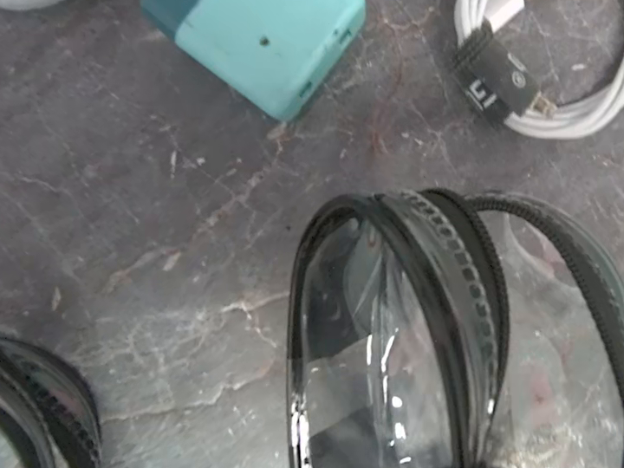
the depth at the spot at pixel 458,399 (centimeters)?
8.8cm
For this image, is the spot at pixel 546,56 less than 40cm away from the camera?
yes
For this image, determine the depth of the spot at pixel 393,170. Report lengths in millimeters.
181mm
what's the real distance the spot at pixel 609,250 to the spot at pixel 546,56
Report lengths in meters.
0.063m
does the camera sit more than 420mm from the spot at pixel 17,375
no
